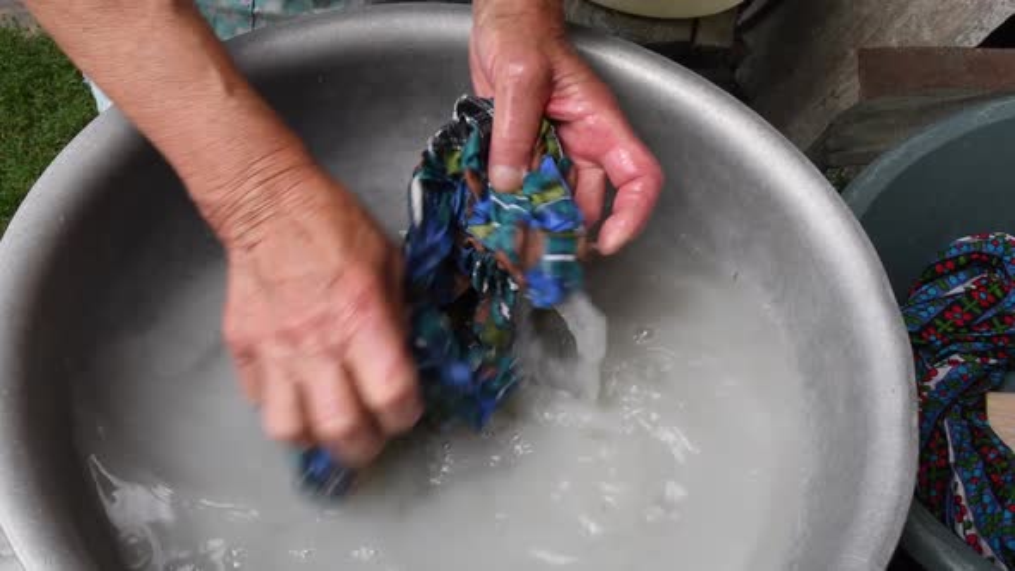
Let me know the depth of the floral patterned cloth seen at (475,272). (Unit: cm) Round it. Leave out the unit.
72
